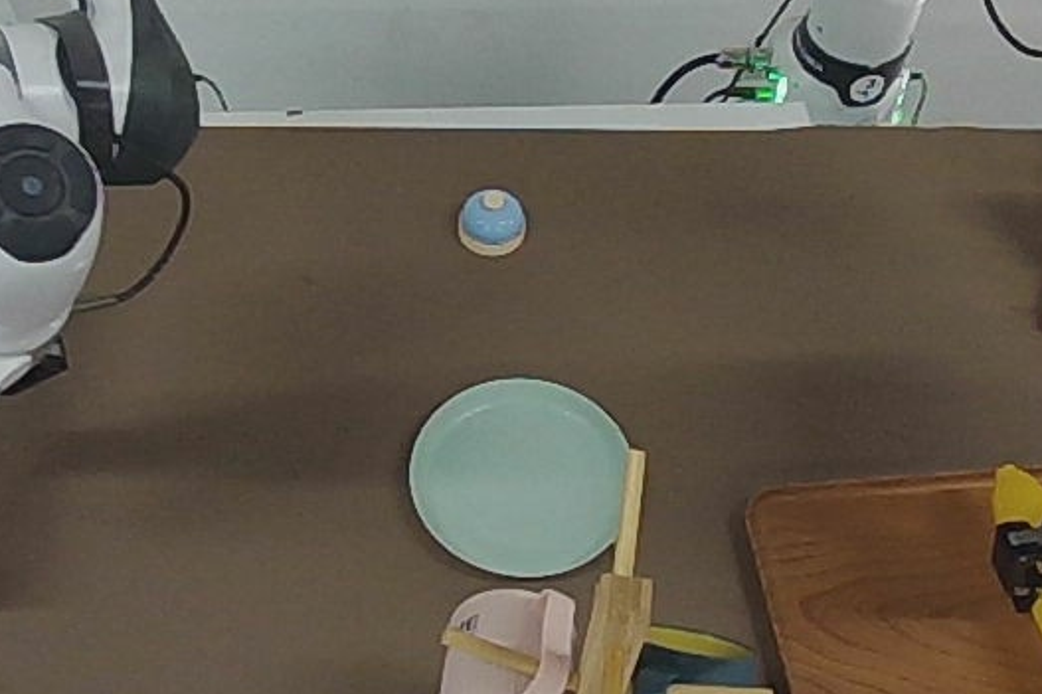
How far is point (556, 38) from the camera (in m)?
1.939
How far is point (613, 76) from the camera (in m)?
2.005
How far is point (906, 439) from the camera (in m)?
1.032
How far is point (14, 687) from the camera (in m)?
0.899
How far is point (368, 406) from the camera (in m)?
1.050
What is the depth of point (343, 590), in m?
0.948
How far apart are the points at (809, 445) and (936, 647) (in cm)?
19.4
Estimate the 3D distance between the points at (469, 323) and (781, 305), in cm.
28.9
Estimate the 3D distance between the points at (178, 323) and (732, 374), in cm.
49.9
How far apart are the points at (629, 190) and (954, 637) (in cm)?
51.5
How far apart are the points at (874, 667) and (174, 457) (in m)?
0.579
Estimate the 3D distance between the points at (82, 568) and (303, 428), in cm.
21.0
